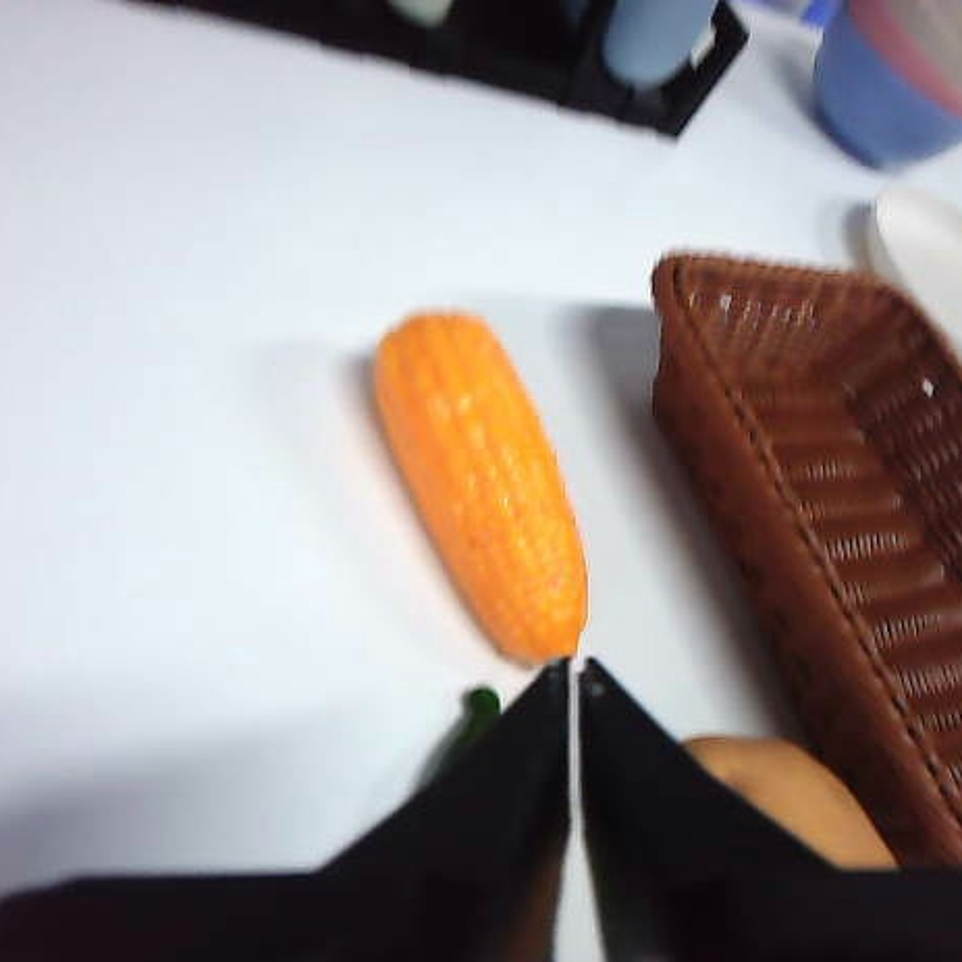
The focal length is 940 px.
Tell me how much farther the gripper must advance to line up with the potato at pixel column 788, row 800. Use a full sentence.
Ignoring sideways offset, the potato at pixel column 788, row 800 is ahead of the fingertips along the tool axis by 11.4 cm.
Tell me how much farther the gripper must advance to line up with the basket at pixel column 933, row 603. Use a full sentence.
Ignoring sideways offset, the basket at pixel column 933, row 603 is ahead of the fingertips along the tool axis by 28.9 cm.
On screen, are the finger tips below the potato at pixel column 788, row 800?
No.
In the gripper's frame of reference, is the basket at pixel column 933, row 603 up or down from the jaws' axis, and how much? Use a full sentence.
The TCP, moving up or down in gripper coordinates to center on the basket at pixel column 933, row 603, needs to go 13.2 cm down.
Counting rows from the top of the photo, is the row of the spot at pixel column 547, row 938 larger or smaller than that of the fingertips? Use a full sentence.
The row number is larger for the spot at pixel column 547, row 938.
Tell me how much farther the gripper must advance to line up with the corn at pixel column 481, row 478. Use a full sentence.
Ignoring sideways offset, the corn at pixel column 481, row 478 is ahead of the fingertips along the tool axis by 18.2 cm.
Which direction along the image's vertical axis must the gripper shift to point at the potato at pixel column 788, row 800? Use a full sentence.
The gripper, to aim squarely at the potato at pixel column 788, row 800, must move in the image down.
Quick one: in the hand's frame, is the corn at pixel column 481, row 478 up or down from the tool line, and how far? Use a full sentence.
For the arm to point straight at the corn at pixel column 481, row 478, its up/down shift in the end effector's frame is 3.2 cm down.
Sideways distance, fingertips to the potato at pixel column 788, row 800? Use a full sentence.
The lateral move that lines the hand up with the potato at pixel column 788, row 800 is 6.3 cm right.
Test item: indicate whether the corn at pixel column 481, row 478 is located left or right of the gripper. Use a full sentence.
To line up with the corn at pixel column 481, row 478, the gripper must shift left.
